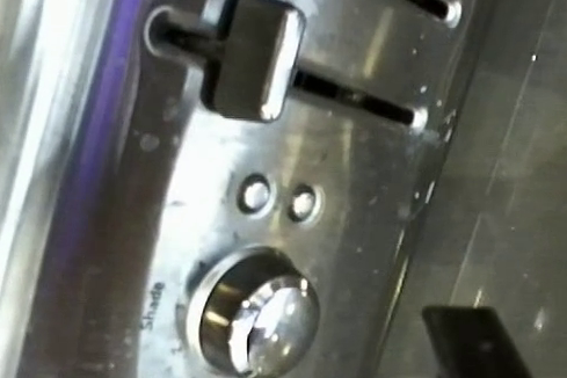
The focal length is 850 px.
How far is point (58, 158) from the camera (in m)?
0.195
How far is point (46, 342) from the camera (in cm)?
20.8
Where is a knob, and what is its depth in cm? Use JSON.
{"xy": [256, 309], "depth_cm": 23.2}
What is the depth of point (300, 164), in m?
0.241
